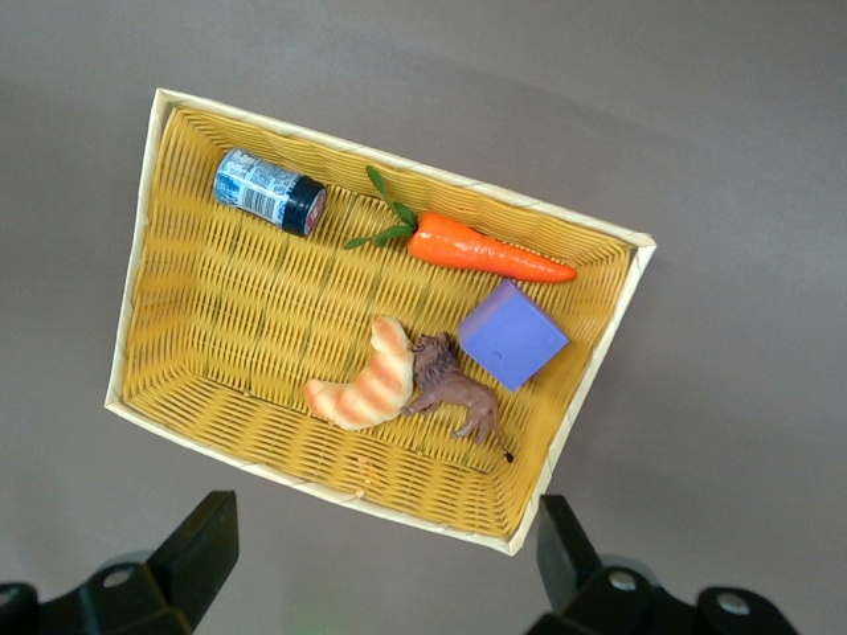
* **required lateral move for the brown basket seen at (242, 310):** left
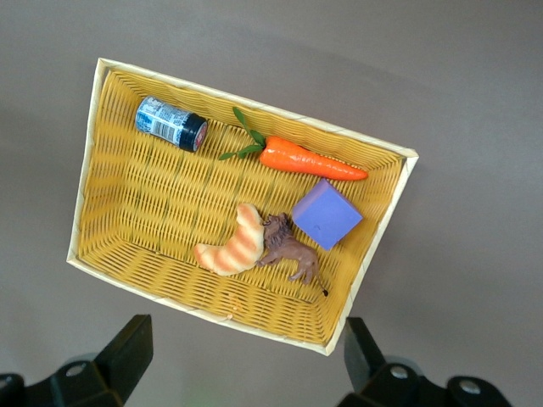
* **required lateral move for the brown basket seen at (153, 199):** left
